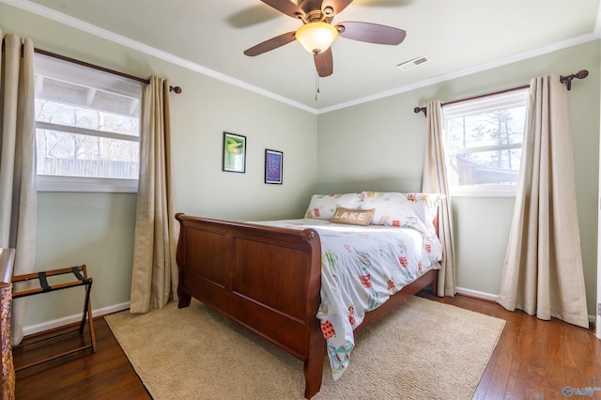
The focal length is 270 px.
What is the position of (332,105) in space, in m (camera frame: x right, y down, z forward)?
(0.49, -1.43, 4.02)

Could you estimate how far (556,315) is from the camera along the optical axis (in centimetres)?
230

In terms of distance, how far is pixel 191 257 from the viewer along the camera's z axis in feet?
7.66

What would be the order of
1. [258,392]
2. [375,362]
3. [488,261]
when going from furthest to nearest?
[488,261]
[375,362]
[258,392]

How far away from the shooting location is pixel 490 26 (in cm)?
214

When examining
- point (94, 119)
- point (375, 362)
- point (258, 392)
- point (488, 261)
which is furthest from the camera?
point (488, 261)

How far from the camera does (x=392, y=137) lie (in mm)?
3402

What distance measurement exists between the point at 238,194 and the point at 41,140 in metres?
1.77

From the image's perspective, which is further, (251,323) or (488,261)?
(488,261)

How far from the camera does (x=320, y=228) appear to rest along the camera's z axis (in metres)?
2.42

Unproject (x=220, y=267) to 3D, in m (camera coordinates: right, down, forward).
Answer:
(-0.61, 0.51, 2.03)

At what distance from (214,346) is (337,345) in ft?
3.09

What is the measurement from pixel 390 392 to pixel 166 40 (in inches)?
123

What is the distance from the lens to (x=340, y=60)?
2.70m

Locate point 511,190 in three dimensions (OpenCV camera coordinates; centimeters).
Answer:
(206, -10, 259)

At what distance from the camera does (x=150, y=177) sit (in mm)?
2334

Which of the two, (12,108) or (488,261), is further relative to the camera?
(488,261)

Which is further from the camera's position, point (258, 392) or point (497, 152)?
point (497, 152)

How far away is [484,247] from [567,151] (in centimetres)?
110

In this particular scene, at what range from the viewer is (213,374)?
1.55 metres

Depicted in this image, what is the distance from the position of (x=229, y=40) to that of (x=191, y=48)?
419mm

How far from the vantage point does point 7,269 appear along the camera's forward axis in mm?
961

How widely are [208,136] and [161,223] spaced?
43.3 inches
